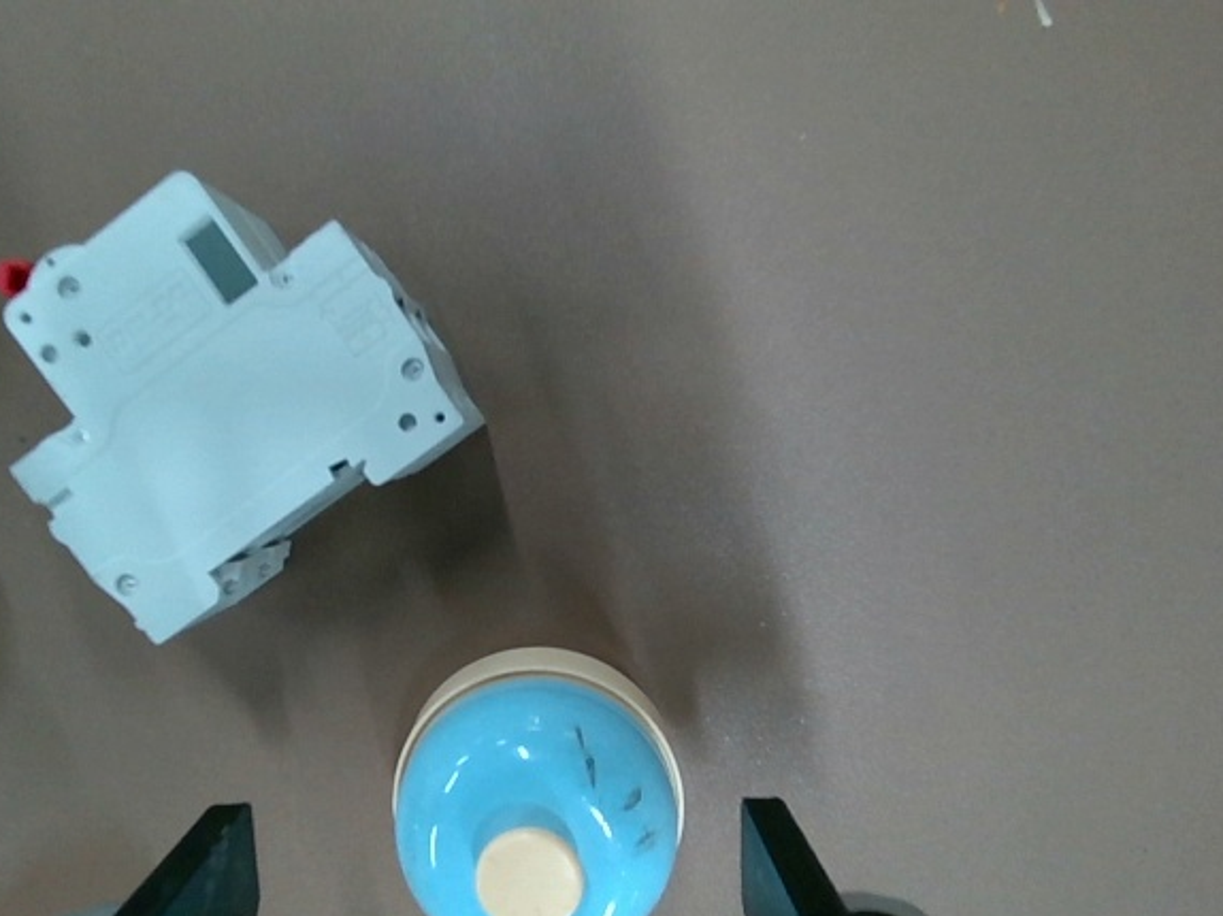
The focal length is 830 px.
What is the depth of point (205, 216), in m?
0.145
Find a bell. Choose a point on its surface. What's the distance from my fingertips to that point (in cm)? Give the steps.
Where the fingertips would meet: at (498, 814), depth ≈ 16.4 cm
Bell: at (537, 831), depth ≈ 15.1 cm
Forward = object depth - fingertip depth = 15.1 - 16.4 = -1.3 cm
Right of the fingertips ≈ 0.8 cm
Down from the fingertips ≈ -0.2 cm
Distance = √(forward² + right² + down²) = √((-1.3)² + 0.8² + (-0.2)²) = 1.5 cm
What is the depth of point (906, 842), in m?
0.188
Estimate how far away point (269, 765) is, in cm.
19.2
